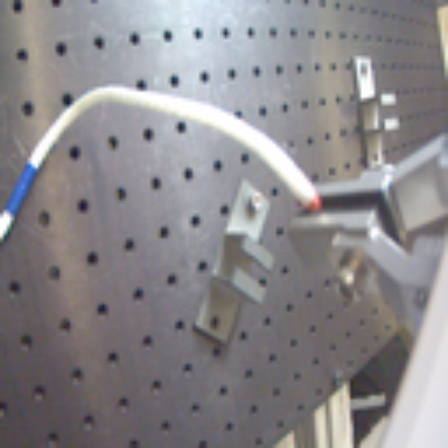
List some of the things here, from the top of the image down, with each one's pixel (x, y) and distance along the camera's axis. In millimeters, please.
metal bracket: [369, 103], 359 mm
metal bracket: [239, 246], 248 mm

